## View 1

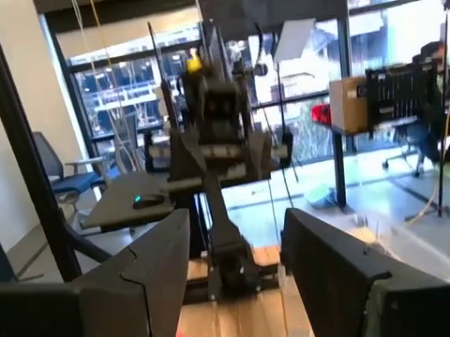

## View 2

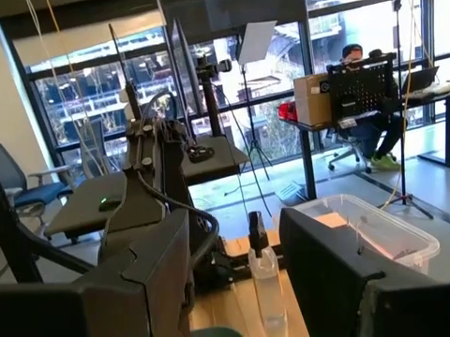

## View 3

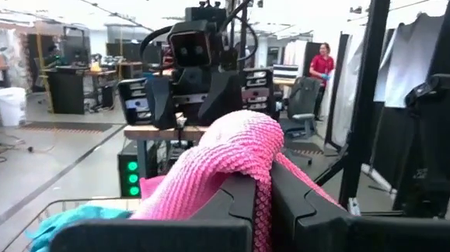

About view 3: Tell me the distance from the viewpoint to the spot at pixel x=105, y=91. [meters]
5.56 m
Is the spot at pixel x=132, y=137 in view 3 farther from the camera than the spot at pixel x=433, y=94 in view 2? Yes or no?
No
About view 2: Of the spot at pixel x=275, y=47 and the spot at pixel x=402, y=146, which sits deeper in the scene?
The spot at pixel x=275, y=47
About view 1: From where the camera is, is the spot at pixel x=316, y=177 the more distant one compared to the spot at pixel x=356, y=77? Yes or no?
Yes
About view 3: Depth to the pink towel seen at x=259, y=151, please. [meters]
0.09 m
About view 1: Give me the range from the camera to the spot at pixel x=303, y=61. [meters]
3.45 m
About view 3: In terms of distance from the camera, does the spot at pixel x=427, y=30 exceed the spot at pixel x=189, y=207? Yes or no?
Yes
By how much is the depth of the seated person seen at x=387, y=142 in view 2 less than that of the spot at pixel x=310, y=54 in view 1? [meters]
0.45 m
